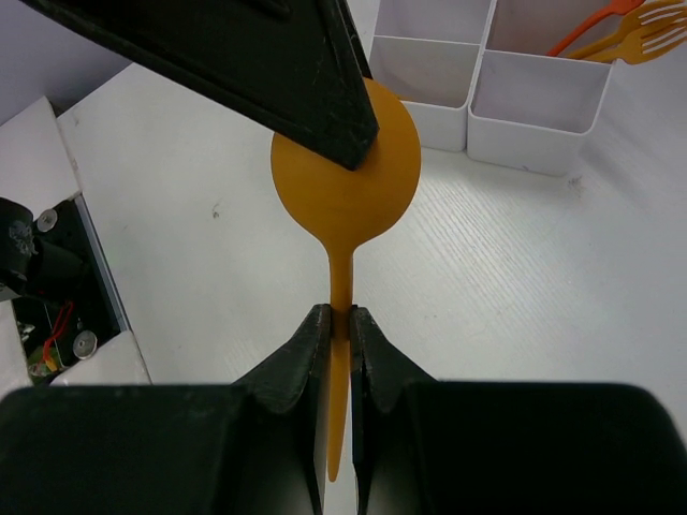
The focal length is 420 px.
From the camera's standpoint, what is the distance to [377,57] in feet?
1.242

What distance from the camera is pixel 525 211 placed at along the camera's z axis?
0.377 m

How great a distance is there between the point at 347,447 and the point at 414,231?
200 mm

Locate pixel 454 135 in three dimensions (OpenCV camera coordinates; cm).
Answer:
(10.4, -10.8, 38.1)

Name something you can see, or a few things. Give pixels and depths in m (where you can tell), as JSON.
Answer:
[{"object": "white compartment tray", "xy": [478, 102]}, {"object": "orange round-bowled spoon", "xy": [346, 177], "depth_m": 0.113}]

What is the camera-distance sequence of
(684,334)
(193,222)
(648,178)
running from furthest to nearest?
(193,222) → (648,178) → (684,334)

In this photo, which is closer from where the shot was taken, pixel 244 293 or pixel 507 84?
pixel 507 84

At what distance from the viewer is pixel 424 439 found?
0.123 ft

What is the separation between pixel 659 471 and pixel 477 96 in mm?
374

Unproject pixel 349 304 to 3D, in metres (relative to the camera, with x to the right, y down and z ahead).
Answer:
(0.003, 0.016, 0.140)

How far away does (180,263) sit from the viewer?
0.452 m

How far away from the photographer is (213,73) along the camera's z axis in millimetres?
93

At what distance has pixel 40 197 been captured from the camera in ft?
1.738

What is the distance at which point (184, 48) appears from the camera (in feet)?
0.297

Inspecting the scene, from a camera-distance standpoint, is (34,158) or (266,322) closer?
(266,322)

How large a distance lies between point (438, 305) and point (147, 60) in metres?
0.321

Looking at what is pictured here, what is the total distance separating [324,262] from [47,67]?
484 millimetres

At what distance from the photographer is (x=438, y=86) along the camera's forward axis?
397 mm
